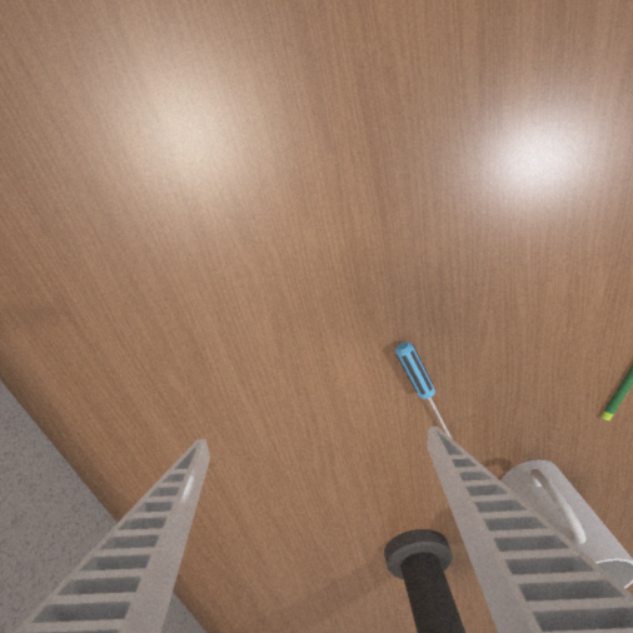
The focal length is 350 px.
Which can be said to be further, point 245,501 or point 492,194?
point 245,501

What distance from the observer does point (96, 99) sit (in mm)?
240

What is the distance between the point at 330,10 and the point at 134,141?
157 millimetres

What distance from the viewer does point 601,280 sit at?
325mm

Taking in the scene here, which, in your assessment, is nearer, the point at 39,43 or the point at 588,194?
the point at 39,43

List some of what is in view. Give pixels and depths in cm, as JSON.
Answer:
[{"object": "mug", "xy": [593, 528], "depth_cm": 34.6}, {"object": "pen", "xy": [627, 383], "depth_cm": 37.0}, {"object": "screwdriver", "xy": [417, 375], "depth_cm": 33.6}]

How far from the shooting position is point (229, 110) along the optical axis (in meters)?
0.249

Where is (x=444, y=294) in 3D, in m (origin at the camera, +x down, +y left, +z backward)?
(-0.019, -0.115, -0.320)

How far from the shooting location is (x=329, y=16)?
231 mm

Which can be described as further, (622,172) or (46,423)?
(46,423)

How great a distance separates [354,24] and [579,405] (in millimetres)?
419

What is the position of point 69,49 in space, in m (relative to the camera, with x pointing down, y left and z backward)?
(-0.170, 0.159, -0.228)

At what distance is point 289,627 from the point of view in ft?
1.849

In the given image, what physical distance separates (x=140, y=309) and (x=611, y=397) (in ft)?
1.607

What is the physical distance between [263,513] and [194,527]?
0.301 feet

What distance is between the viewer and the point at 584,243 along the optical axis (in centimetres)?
30.8

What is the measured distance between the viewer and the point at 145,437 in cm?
37.0

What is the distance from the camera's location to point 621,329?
349 mm
